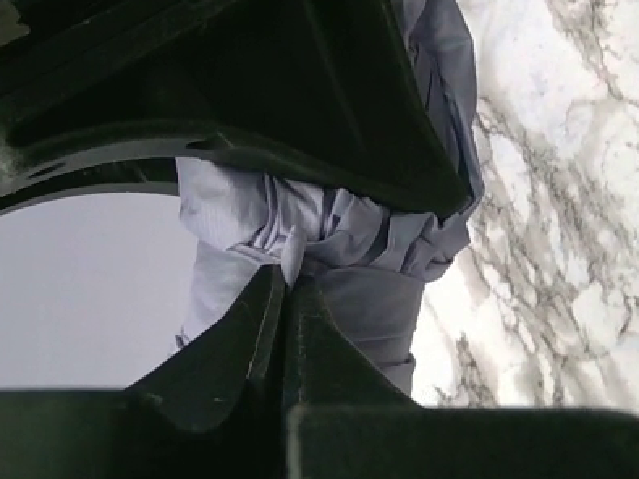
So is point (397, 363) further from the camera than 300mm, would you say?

no

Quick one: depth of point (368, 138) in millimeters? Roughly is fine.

~158mm

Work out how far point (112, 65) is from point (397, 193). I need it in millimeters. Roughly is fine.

~78mm

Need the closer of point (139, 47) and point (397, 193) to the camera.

point (139, 47)

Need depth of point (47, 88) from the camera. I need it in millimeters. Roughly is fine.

~107mm

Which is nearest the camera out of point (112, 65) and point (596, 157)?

point (112, 65)

